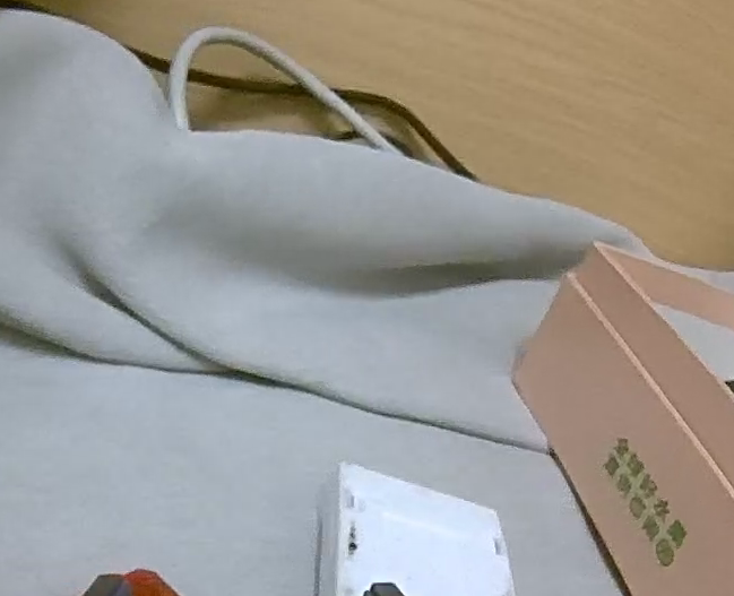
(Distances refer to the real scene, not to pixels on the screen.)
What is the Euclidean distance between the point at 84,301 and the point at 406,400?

About 11.5 cm

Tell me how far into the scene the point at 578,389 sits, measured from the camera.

About 30.0 cm

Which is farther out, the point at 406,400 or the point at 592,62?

The point at 592,62

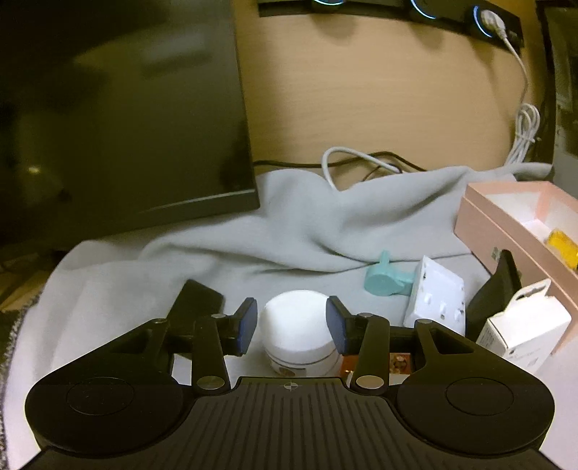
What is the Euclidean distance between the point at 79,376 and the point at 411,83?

About 45.6 cm

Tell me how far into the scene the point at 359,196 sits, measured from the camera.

About 26.7 cm

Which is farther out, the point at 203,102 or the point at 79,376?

The point at 203,102

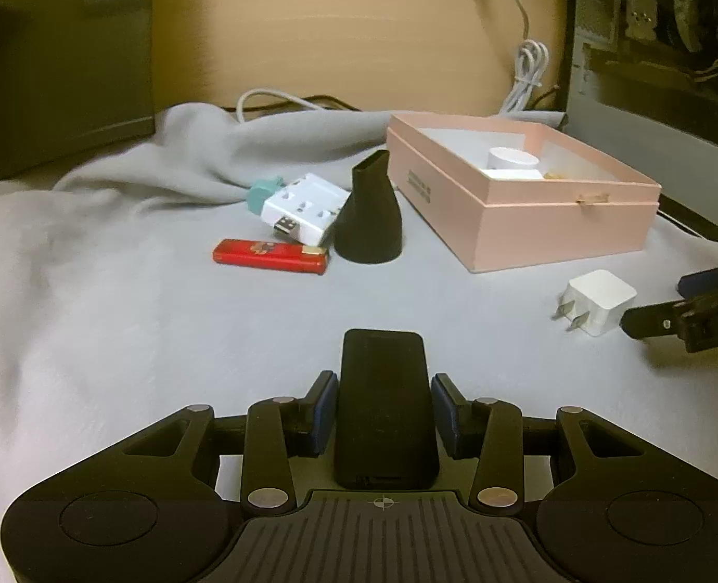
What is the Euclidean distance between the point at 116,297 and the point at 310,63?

About 37.9 cm

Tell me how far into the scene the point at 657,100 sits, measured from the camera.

About 35.9 cm

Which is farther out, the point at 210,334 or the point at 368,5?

The point at 368,5

